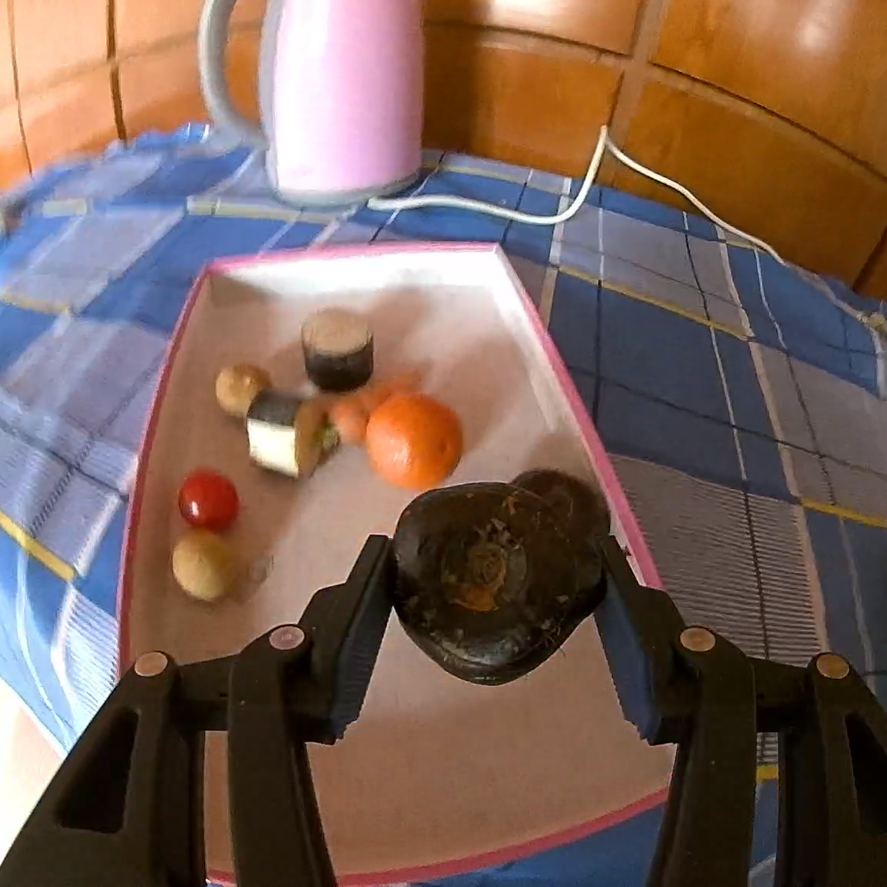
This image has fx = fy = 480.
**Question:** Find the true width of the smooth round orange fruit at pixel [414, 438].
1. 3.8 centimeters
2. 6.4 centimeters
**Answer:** 1

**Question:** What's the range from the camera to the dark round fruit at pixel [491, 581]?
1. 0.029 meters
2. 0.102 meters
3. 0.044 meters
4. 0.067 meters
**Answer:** 2

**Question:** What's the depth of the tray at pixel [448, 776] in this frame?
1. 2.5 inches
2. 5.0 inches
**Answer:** 2

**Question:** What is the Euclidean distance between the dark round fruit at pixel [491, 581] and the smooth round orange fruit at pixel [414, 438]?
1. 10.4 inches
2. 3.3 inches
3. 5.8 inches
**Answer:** 2

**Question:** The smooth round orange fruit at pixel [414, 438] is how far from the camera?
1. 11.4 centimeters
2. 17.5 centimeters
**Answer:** 2

